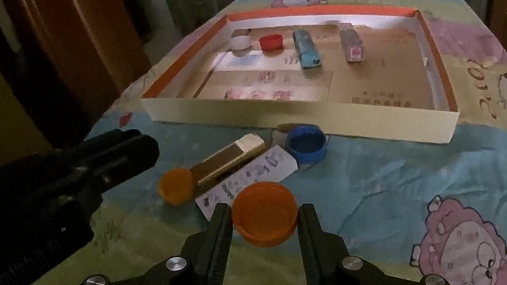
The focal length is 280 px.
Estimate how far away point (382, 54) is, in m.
0.288
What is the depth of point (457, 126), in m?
0.195
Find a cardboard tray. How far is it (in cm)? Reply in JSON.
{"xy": [298, 114], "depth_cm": 21.6}
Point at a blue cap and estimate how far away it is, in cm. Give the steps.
Position in the image: (306, 142)
Edges: (285, 145), (326, 145)
Apparent size = 326 - 285 = 41 px
Physical size ≈ 3.0 cm
Depth = focal length · physical size / apparent size = 280 · 3.0 / 41 = 20.5 cm
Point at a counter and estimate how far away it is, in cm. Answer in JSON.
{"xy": [396, 191], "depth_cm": 17.0}
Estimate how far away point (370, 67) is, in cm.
27.3
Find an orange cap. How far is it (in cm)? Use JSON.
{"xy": [175, 185], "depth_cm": 20.3}
